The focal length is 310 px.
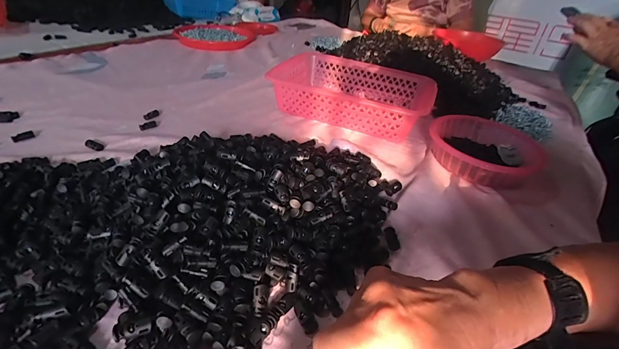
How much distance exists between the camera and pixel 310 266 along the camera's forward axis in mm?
312

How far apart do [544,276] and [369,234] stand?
0.160 m

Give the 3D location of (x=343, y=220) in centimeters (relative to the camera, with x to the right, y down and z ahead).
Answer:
(3.8, 5.2, 35.9)

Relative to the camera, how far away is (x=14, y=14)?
0.959m

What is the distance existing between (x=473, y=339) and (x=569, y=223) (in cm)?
33.8

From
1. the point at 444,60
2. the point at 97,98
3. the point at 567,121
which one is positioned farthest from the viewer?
the point at 444,60

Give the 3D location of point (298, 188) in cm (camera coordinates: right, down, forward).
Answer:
(-1.2, 1.7, 37.3)

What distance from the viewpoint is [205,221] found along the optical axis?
30.9 cm

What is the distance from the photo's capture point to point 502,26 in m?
1.873

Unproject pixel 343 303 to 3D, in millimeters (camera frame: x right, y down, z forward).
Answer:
(32, 123, 302)

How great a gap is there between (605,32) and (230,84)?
2.553 feet

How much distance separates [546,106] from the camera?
0.758 metres

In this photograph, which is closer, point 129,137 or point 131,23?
point 129,137

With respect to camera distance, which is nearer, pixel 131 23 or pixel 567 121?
pixel 567 121

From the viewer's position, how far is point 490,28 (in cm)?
184.6

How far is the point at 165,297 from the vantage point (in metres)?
0.261

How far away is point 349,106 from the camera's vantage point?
0.554 m

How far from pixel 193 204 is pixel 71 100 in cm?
44.9

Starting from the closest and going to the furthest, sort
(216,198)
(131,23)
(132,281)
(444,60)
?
(132,281), (216,198), (444,60), (131,23)

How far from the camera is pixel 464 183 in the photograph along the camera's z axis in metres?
0.478

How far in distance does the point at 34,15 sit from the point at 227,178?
42.73 inches

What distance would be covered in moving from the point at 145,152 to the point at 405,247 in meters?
0.378

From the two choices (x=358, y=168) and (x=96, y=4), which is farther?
(x=96, y=4)
